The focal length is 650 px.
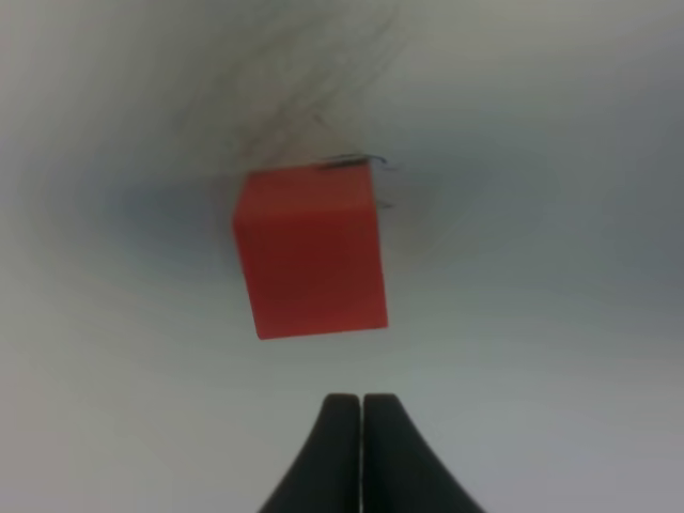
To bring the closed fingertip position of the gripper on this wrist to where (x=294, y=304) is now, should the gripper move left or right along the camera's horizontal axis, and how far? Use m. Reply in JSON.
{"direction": "left", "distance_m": 0.019}

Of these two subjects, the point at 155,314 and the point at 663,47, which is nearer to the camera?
the point at 663,47

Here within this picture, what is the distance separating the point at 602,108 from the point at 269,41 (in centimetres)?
10.6

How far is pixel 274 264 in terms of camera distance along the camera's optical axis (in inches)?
7.20

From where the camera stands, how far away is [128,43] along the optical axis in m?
0.193

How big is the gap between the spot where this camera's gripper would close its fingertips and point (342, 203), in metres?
0.073

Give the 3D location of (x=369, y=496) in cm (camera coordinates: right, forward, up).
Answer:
(0.4, 10.9, -3.9)

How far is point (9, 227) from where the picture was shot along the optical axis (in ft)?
0.714

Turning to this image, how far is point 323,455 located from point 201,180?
13.6 centimetres

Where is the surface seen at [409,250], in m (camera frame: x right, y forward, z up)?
(0.022, 0.227, 0.004)

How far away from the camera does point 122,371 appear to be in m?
0.246

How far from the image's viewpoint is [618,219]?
0.224m

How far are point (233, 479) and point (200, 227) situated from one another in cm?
11.6

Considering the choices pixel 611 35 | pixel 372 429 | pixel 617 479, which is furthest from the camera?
pixel 617 479

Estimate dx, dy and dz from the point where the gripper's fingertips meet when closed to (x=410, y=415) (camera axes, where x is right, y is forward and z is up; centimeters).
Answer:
(2.2, 13.8, -3.2)

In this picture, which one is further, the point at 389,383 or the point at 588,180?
the point at 389,383

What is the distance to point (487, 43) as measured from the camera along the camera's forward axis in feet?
0.644

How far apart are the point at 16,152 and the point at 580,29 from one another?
178 mm

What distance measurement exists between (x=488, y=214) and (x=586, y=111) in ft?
0.145

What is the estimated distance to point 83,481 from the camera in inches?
10.69

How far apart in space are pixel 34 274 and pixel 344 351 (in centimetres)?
11.3

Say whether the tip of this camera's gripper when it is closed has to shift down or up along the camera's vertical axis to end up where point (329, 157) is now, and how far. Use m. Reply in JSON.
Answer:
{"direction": "up", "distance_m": 0.064}

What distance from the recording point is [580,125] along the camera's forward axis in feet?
0.685

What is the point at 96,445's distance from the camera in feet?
0.862

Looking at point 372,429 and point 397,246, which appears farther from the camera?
point 397,246

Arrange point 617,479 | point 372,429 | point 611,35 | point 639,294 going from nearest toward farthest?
point 372,429 < point 611,35 < point 639,294 < point 617,479

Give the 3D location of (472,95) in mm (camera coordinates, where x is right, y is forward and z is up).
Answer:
(39, 203, 52)
